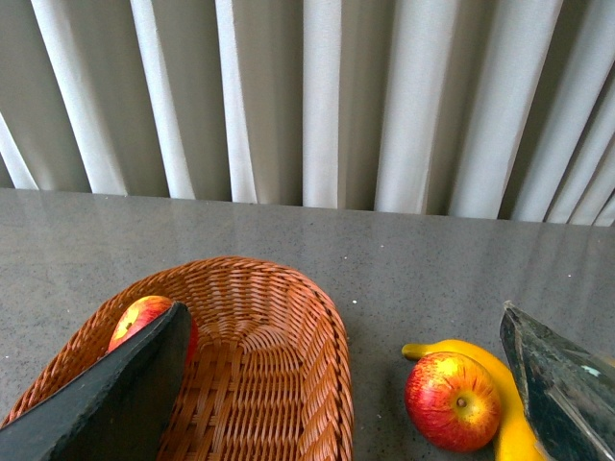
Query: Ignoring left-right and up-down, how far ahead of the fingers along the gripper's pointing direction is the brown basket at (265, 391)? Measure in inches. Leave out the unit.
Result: 5.9
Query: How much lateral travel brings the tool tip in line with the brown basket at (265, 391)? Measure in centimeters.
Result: 4.6 left
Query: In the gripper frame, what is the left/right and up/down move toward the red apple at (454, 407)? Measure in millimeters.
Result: 104 right; 191 down
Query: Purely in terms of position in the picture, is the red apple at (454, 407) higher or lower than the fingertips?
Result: lower
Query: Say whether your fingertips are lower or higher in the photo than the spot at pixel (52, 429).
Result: higher
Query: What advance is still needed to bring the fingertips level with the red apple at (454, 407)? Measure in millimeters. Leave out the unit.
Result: 108
